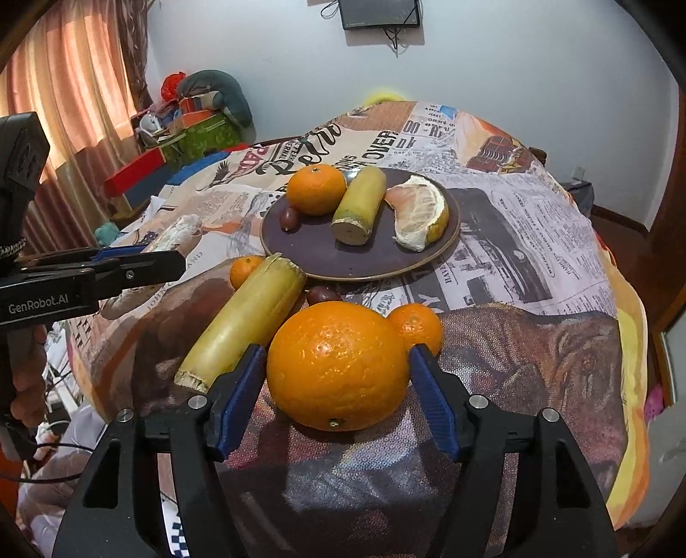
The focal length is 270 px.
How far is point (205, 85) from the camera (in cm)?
116.0
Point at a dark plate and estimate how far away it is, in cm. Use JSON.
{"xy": [325, 258], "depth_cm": 22.8}
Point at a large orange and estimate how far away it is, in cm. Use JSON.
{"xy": [337, 361], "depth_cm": 9.6}
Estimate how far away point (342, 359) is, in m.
0.096
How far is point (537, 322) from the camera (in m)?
0.159
